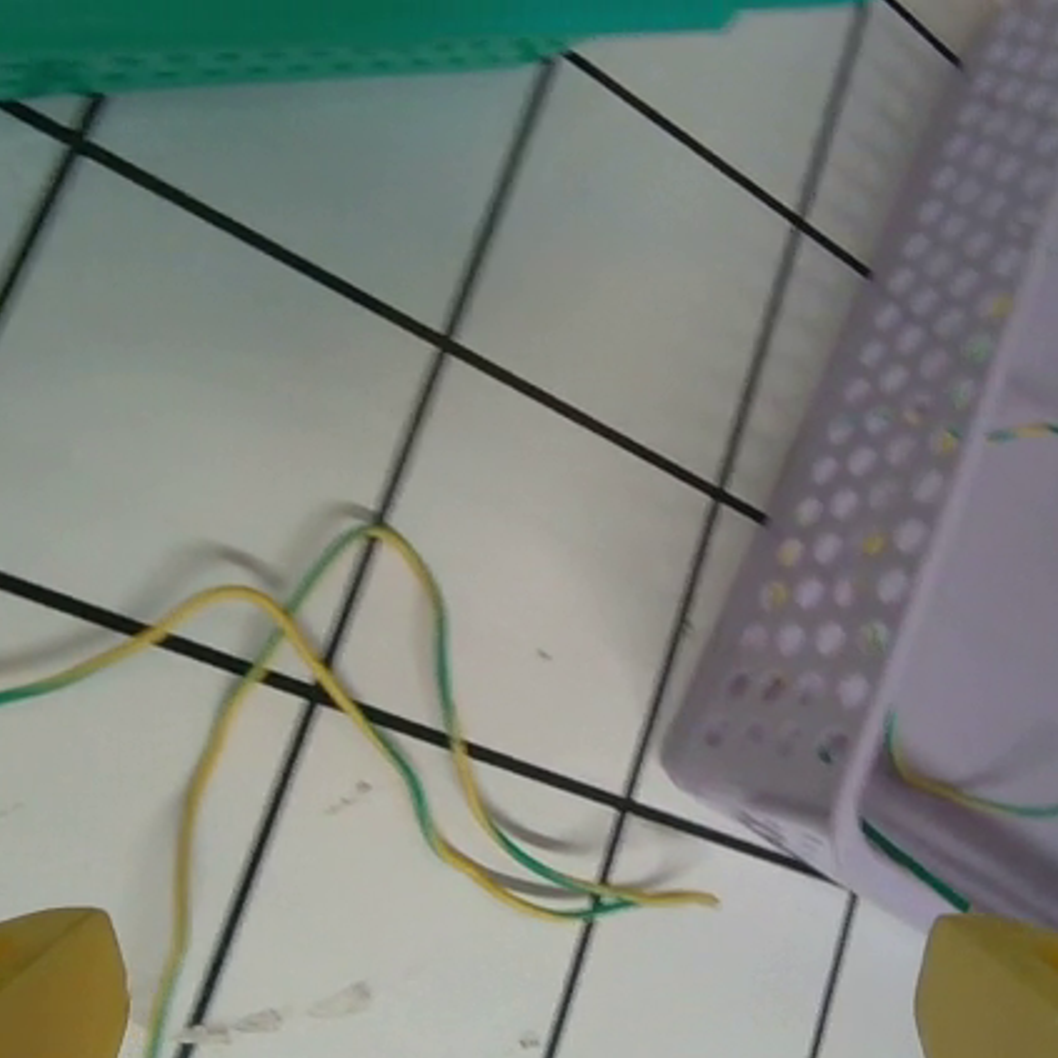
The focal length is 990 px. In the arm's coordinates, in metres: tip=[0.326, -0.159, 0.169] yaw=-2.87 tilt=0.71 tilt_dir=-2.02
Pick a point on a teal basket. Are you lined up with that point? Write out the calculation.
Teal basket: at (81, 28)
Going straight down, the gripper lands at: (184, 775)
Offset right in the image ~ -0.035 m
Offset up in the image ~ 0.114 m
Image right, in the arm's axes = (cos(yaw), sin(yaw)) = (cos(-2.87), sin(-2.87)) = (-0.963, -0.268)
Image up, in the arm's axes = (-sin(yaw), cos(yaw)) = (0.268, -0.963)
Move = offset right * image right + offset up * image up = -0.035 * (-0.963, -0.268) + 0.114 * (0.268, -0.963) = (0.064, -0.100) m
Goal = tip + move = (0.326, -0.159) + (0.064, -0.100) = (0.390, -0.259) m
Distance to move = sqrt(0.064**2 + (-0.100)**2) = 0.119 m
Lined up (within 0.02 m)? 0.119 >= 0.02, so no
